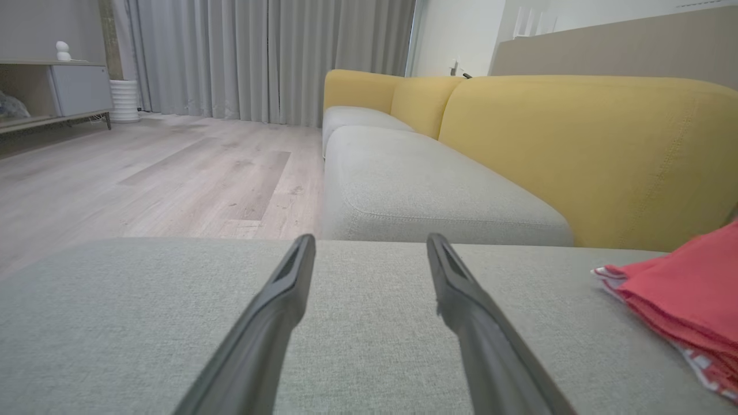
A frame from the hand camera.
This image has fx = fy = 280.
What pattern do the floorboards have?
Wood-grain planks
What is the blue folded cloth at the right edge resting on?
The cloth is red, and it's on a grey cushion
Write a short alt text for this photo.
Gripper over a sofa in a living room
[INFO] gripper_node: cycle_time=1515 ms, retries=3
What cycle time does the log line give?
1515 ms
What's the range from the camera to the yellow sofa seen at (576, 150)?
Around 0.71 metres
